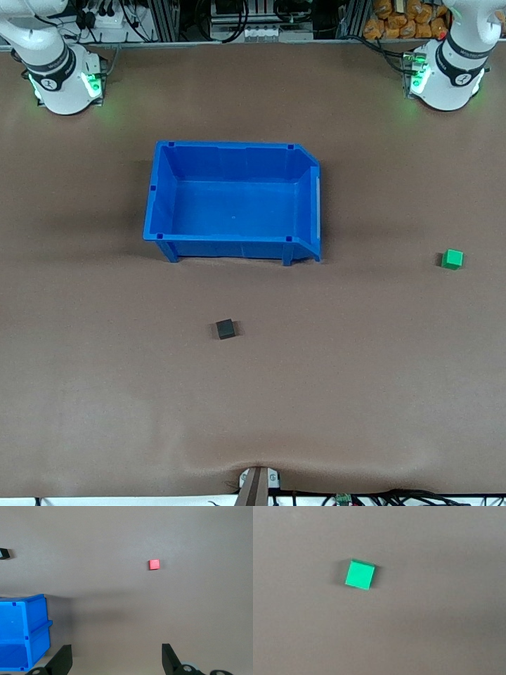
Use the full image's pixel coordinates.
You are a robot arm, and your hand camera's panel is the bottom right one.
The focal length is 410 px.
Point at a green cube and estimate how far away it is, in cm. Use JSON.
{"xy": [360, 574], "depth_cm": 57.9}
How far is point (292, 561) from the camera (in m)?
0.592
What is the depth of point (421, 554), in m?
0.579
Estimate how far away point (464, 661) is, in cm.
61.3
